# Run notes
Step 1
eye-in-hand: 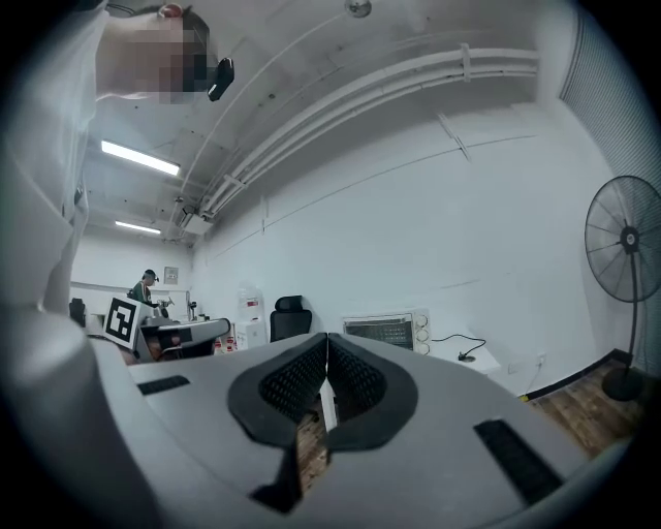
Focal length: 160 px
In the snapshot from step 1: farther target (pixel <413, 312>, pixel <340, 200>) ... pixel <340, 200>
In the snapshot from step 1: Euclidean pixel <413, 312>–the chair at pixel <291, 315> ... 1.22 meters
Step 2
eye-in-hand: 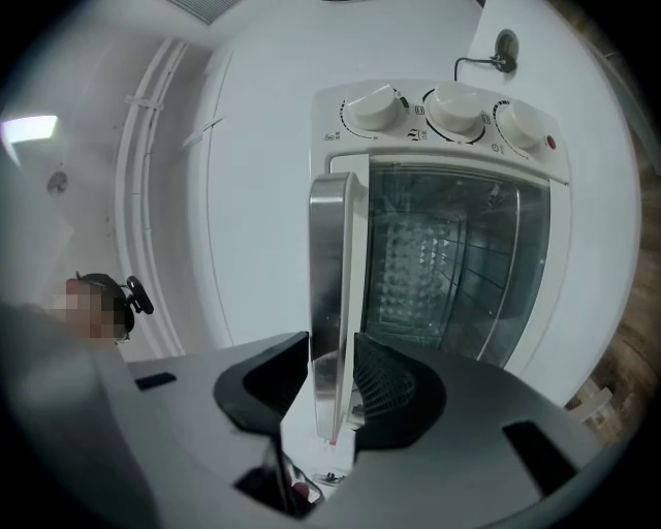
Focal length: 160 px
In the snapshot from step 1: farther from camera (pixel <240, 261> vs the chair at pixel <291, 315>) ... pixel <240, 261>
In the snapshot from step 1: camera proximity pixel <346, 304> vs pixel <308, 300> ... pixel <346, 304>
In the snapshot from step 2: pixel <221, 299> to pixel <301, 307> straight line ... 0.80 meters
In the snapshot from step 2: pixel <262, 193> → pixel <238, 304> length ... 0.81 meters
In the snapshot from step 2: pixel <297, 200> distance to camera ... 0.71 meters
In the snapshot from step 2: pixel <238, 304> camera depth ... 1.04 meters
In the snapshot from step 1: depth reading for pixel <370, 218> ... 1.32 meters
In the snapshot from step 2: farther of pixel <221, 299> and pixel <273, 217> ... pixel <221, 299>
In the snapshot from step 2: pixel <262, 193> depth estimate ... 0.76 meters
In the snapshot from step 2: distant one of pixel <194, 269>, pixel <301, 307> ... pixel <194, 269>
